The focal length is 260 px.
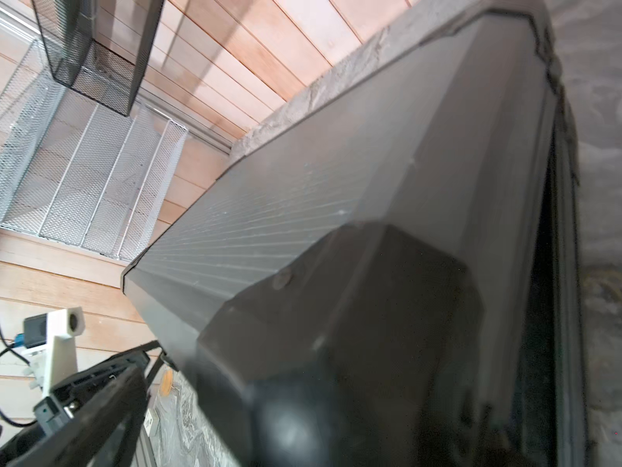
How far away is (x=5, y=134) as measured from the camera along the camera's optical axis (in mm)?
412

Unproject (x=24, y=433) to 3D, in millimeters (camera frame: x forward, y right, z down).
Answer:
(216, -274, 180)

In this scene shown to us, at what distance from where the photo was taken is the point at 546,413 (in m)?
0.12

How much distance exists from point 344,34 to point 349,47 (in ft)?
0.07

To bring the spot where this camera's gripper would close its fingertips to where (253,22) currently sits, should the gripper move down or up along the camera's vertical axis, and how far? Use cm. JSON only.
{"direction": "up", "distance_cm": 37.9}

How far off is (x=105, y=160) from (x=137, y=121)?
0.361 feet

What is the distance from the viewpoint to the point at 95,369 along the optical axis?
228mm

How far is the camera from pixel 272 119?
1.921 feet

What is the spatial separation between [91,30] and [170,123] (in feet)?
0.67

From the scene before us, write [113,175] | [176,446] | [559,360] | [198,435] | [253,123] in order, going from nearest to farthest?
[559,360] → [198,435] → [176,446] → [113,175] → [253,123]

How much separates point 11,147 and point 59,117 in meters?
0.10

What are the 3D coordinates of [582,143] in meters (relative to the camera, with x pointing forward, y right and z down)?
(0.180, 0.160, -0.050)

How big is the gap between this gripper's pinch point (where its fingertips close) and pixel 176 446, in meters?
0.52

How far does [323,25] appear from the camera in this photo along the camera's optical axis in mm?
411

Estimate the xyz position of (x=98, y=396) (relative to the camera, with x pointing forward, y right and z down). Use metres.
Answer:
(0.070, -0.063, 0.045)

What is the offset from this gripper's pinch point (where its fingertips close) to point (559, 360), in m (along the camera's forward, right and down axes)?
(0.033, 0.117, 0.001)

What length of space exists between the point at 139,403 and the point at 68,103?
2.239ft

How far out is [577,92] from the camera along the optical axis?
189mm

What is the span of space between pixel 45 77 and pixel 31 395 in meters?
0.61

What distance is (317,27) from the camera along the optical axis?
413mm

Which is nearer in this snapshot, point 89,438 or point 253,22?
point 89,438

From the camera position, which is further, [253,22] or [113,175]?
[113,175]

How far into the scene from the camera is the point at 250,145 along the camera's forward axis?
0.64 meters

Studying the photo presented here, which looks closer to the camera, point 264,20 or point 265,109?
point 264,20

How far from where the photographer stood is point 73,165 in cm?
47.0

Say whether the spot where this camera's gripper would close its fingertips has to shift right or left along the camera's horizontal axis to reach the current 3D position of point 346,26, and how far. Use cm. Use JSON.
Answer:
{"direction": "right", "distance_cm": 6.4}

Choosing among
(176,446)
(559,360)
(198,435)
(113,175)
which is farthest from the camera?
(113,175)
